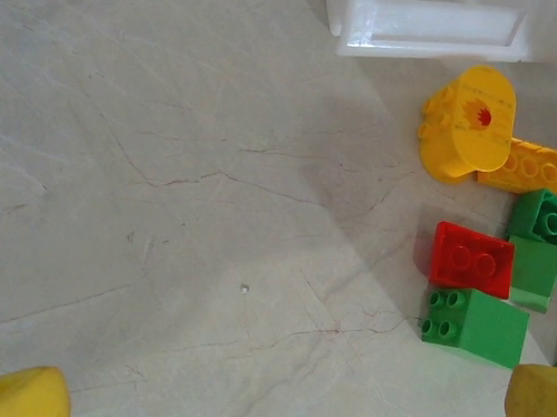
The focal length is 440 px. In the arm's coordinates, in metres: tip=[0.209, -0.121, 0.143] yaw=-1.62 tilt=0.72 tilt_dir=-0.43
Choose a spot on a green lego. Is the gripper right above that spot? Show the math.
Green lego: at (471, 320)
Spot straight below the gripper: (203, 348)
Gap right in the picture ≈ 0.129 m
Gap up in the picture ≈ 0.012 m
Picture right, in the arm's axes = (cos(yaw), sin(yaw)) = (cos(-1.62), sin(-1.62)) = (-0.049, -0.999)
Picture up, in the arm's axes = (-sin(yaw), cos(yaw)) = (0.999, -0.049)
Move = gap right × picture right + gap up × picture up = 0.129 × (-0.049, -0.999) + 0.012 × (0.999, -0.049) = (0.006, -0.129) m
Goal = tip + move = (0.209, -0.121) + (0.006, -0.129) = (0.215, -0.250) m
Length of the move = √(0.006² + (-0.129)²) = 0.129 m
Lined up (within 0.02 m)? 0.129 ≥ 0.02, so no
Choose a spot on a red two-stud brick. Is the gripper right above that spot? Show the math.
Red two-stud brick: at (471, 259)
Spot straight below the gripper: (203, 348)
Gap right in the picture ≈ 0.140 m
Gap up in the picture ≈ 0.045 m
Picture right, in the arm's axes = (cos(yaw), sin(yaw)) = (cos(-1.62), sin(-1.62)) = (-0.049, -0.999)
Picture up, in the arm's axes = (-sin(yaw), cos(yaw)) = (0.999, -0.049)
Move = gap right × picture right + gap up × picture up = 0.140 × (-0.049, -0.999) + 0.045 × (0.999, -0.049) = (0.038, -0.142) m
Goal = tip + move = (0.209, -0.121) + (0.038, -0.142) = (0.247, -0.263) m
Length of the move = √(0.038² + (-0.142)²) = 0.147 m
Lined up (within 0.02 m)? 0.147 ≥ 0.02, so no
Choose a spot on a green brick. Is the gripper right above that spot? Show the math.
Green brick: at (538, 259)
Spot straight below the gripper: (203, 348)
Gap right in the picture ≈ 0.182 m
Gap up in the picture ≈ 0.046 m
Picture right, in the arm's axes = (cos(yaw), sin(yaw)) = (cos(-1.62), sin(-1.62)) = (-0.049, -0.999)
Picture up, in the arm's axes = (-sin(yaw), cos(yaw)) = (0.999, -0.049)
Move = gap right × picture right + gap up × picture up = 0.182 × (-0.049, -0.999) + 0.046 × (0.999, -0.049) = (0.037, -0.184) m
Goal = tip + move = (0.209, -0.121) + (0.037, -0.184) = (0.246, -0.305) m
Length of the move = √(0.037² + (-0.184)²) = 0.188 m
Lined up (within 0.02 m)? 0.188 ≥ 0.02, so no
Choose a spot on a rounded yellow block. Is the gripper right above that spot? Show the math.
Rounded yellow block: at (469, 117)
Spot straight below the gripper: (203, 348)
Gap right in the picture ≈ 0.135 m
Gap up in the picture ≈ 0.121 m
Picture right, in the arm's axes = (cos(yaw), sin(yaw)) = (cos(-1.62), sin(-1.62)) = (-0.049, -0.999)
Picture up, in the arm's axes = (-sin(yaw), cos(yaw)) = (0.999, -0.049)
Move = gap right × picture right + gap up × picture up = 0.135 × (-0.049, -0.999) + 0.121 × (0.999, -0.049) = (0.114, -0.141) m
Goal = tip + move = (0.209, -0.121) + (0.114, -0.141) = (0.323, -0.262) m
Length of the move = √(0.114² + (-0.141)²) = 0.181 m
Lined up (within 0.02 m)? 0.181 ≥ 0.02, so no
